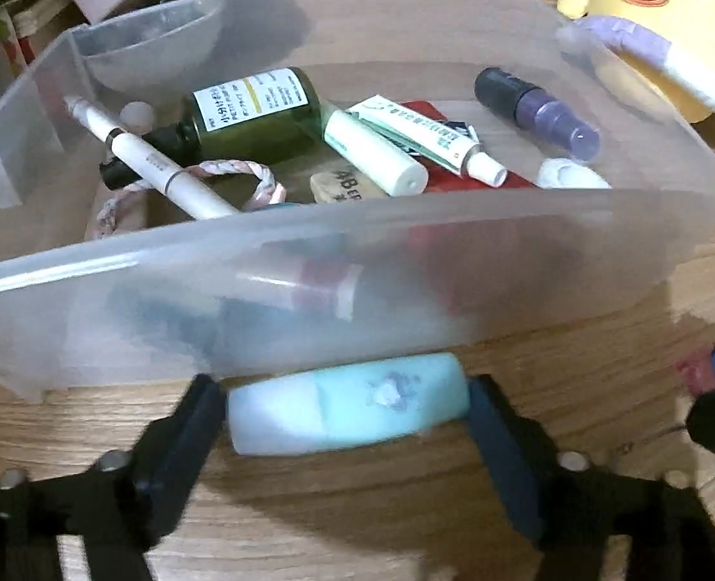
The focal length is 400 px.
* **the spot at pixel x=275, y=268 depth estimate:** 7.2 cm
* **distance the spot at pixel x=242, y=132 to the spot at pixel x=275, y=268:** 9.3 cm
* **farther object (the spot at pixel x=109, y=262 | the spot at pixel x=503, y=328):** The spot at pixel x=503, y=328
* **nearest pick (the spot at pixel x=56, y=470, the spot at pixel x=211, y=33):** The spot at pixel x=56, y=470
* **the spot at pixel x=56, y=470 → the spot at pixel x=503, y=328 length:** 16.8 cm
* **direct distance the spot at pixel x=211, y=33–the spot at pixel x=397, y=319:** 16.4 cm
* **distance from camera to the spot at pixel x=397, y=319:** 10.6 cm
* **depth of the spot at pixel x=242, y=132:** 13.9 cm
